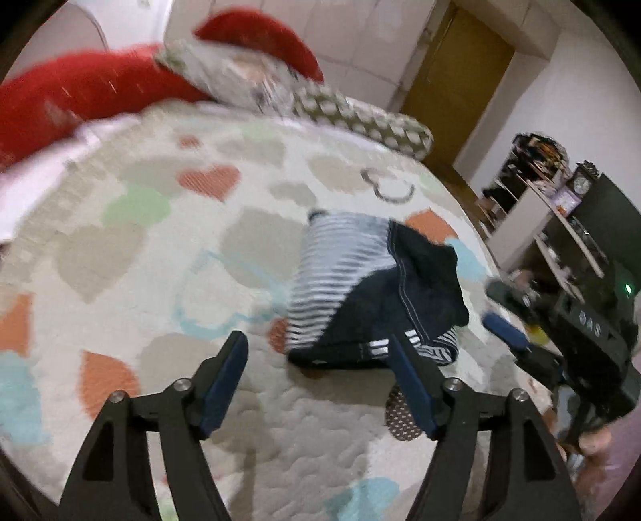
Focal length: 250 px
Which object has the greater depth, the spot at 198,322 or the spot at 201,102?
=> The spot at 201,102.
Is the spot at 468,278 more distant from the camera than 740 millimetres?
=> No.
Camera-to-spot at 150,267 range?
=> 193 millimetres.
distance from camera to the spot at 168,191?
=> 264 millimetres.
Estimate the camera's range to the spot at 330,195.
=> 356 millimetres.
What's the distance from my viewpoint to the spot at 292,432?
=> 146 millimetres.
